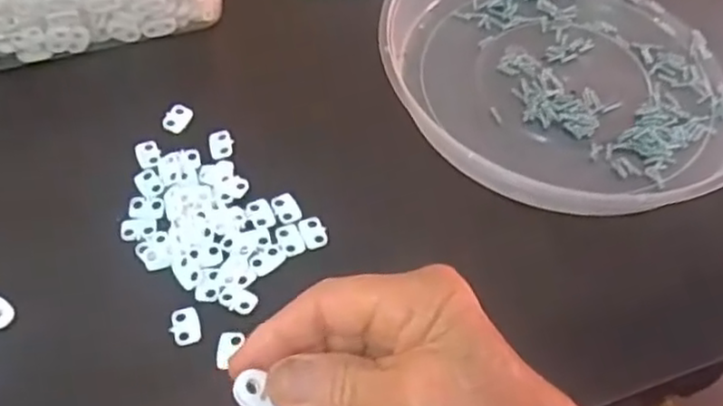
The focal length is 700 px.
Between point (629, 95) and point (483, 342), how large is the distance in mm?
267

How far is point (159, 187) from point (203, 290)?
0.071 meters

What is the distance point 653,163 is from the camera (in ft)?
1.331

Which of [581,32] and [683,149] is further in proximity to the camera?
[581,32]

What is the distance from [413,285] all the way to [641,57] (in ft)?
0.980

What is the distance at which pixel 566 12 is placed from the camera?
1.583ft

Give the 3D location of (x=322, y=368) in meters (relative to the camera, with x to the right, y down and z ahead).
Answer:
(-0.014, 0.059, 0.248)

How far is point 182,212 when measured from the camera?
375 millimetres

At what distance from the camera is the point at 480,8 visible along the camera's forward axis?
48.1 centimetres

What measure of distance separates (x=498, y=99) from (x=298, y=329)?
9.30 inches

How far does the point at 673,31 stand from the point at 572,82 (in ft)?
0.301

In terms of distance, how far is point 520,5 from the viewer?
484 millimetres

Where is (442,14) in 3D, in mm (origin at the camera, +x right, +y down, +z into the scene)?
(56, -131, 482)

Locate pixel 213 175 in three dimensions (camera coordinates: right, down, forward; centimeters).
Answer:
(-8.3, -1.6, 39.1)

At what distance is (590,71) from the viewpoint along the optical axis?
0.451 metres

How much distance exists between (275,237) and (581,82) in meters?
0.222

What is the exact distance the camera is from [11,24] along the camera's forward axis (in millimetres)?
408

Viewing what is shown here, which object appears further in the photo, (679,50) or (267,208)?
(679,50)

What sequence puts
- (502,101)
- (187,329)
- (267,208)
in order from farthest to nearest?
1. (502,101)
2. (267,208)
3. (187,329)

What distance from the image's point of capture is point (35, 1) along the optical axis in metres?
0.402

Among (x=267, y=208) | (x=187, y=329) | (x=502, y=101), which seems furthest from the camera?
(x=502, y=101)

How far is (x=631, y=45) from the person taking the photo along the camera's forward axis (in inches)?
18.36

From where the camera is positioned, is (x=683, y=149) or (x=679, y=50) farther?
(x=679, y=50)
